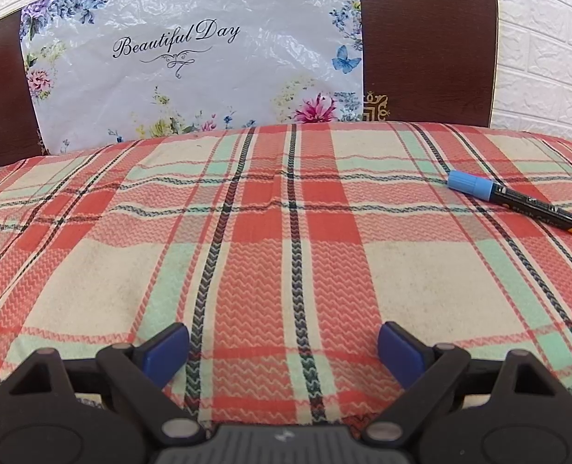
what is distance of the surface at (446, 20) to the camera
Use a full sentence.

The image puts the surface at (446, 20) at a depth of 36.5 cm.

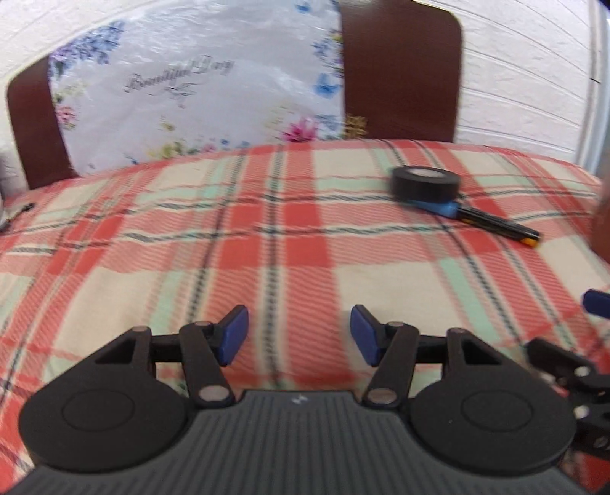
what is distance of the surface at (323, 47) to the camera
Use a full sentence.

The image puts the surface at (323, 47) at a depth of 32.7 cm.

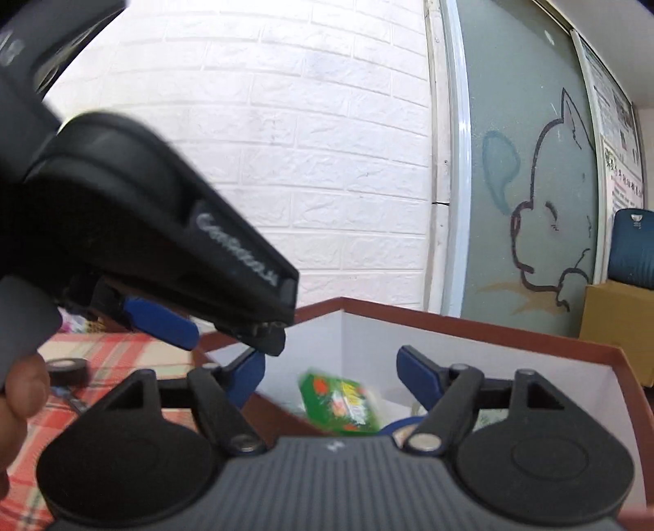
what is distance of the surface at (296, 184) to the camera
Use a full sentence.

The image puts the surface at (296, 184) at a depth of 51.7 cm.

